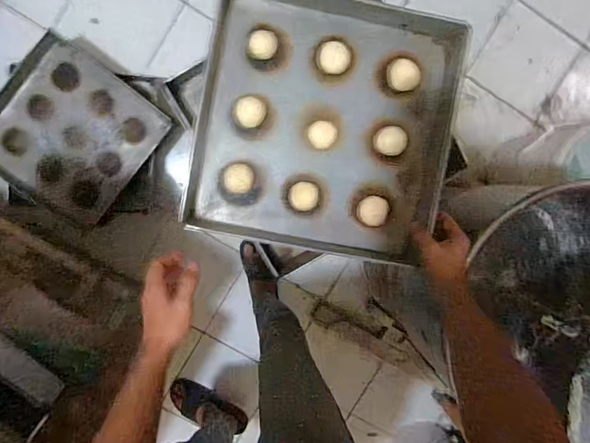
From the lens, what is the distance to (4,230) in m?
1.06

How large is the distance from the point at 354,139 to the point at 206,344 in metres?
0.96

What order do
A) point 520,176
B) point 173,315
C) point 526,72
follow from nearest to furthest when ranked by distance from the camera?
point 173,315 < point 520,176 < point 526,72

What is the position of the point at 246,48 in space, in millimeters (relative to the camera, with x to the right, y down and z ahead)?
(-84, -294, 666)

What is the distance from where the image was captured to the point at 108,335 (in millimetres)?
1116

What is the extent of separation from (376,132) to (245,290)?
0.82 m

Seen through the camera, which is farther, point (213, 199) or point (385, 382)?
point (385, 382)

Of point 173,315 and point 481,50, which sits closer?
point 173,315

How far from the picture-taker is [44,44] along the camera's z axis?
3.560 feet

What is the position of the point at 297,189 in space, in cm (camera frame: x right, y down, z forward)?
(0.2, -5.8, 71.1)

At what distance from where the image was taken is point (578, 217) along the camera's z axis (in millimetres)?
971

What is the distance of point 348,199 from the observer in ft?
2.39

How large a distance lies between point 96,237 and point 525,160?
1304 millimetres

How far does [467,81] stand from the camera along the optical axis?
4.667ft

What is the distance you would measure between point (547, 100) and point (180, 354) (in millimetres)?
1547

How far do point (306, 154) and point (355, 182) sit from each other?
0.333ft

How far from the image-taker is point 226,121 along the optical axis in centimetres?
68.7

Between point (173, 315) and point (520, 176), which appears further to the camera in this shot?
point (520, 176)

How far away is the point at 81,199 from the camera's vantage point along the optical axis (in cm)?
114.8

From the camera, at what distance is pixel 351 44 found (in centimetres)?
68.7

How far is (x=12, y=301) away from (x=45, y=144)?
0.46 meters

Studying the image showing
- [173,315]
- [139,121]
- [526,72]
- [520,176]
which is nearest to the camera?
[173,315]

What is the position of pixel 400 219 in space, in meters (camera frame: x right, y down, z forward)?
(0.184, -0.004, 0.722)
